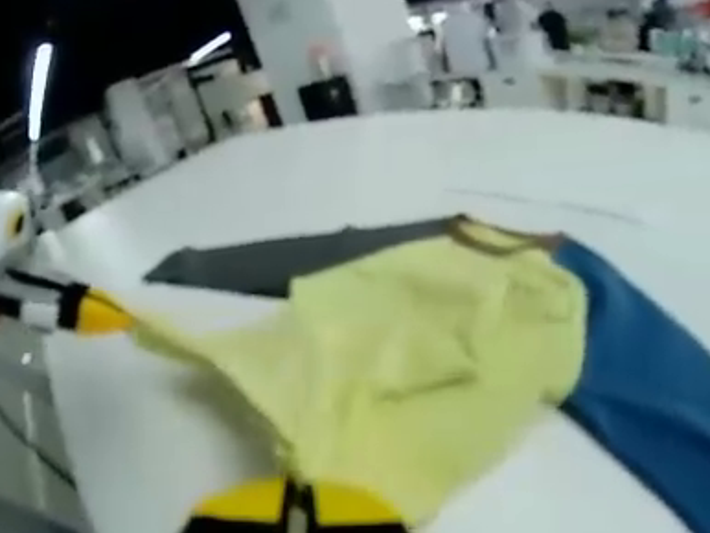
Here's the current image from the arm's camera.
depth to the spot at pixel (251, 206): 28.5 inches.
larger camera distance the spot at pixel (550, 315) or the spot at pixel (50, 153): The spot at pixel (50, 153).
camera-nearest of the spot at pixel (160, 374) and the spot at pixel (30, 118): The spot at pixel (160, 374).
closer: the spot at pixel (184, 414) or the spot at pixel (414, 519): The spot at pixel (414, 519).
line length the spot at pixel (550, 315) to the spot at pixel (184, 414): 12.1 inches.
